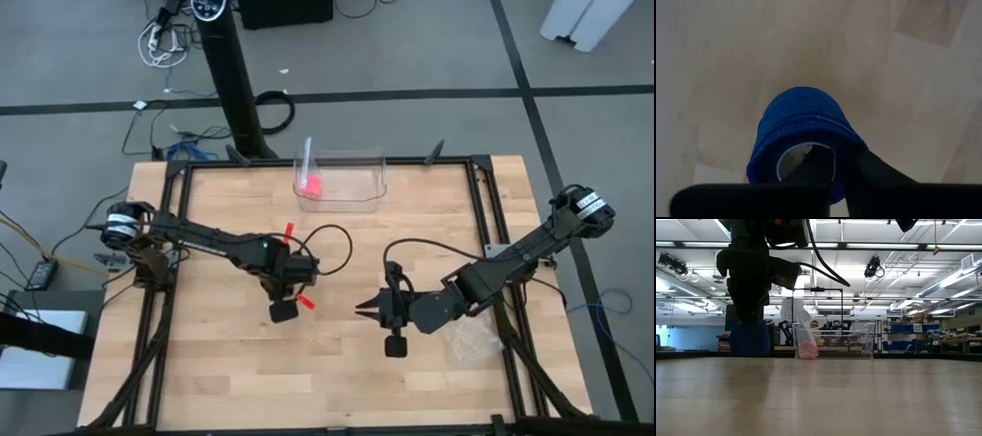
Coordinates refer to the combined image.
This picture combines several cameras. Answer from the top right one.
Distance of the bandage @ x=801, y=135 from the lens?
~0.082 m
Lateral offset direction of the bandage @ x=801, y=135 relative to the TCP: left or right?
left
Please tell me how far I should go up or down in the tool frame to center on the bandage @ x=801, y=135.
0.017 m up
